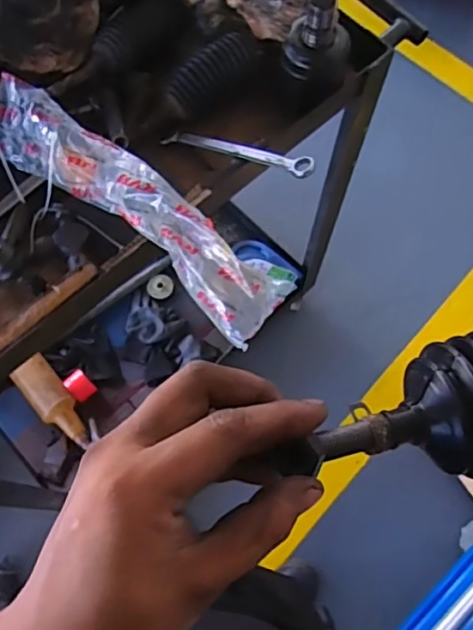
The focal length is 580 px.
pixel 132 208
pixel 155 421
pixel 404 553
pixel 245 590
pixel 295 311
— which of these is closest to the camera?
pixel 155 421

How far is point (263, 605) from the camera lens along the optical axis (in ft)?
1.64

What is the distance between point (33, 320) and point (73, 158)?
18.2 cm

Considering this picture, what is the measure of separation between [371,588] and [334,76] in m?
1.05

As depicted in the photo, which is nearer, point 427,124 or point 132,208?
point 132,208

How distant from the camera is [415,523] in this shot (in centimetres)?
124.6

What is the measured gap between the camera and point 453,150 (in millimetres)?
1640

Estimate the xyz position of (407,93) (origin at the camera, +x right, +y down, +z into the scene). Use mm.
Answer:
(473, -611, 1620)

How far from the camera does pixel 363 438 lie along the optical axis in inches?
10.22

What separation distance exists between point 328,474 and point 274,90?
0.91 m

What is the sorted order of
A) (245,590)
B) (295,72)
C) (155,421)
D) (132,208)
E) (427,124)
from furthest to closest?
(427,124), (295,72), (132,208), (245,590), (155,421)

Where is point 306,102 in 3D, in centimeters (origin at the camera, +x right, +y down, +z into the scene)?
(8.4, -25.5, 70.4)

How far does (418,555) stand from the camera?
48.27 inches

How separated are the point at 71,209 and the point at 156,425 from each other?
530 mm

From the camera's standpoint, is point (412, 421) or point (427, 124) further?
point (427, 124)

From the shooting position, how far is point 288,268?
55.50 inches

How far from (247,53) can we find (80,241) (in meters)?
0.31

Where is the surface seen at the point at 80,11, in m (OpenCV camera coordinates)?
(-0.186, -0.361, 0.708)

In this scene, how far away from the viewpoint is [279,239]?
148.0 centimetres

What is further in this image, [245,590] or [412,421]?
[245,590]

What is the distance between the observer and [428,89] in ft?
5.34

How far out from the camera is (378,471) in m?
1.31

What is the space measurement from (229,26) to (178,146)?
15.9 centimetres
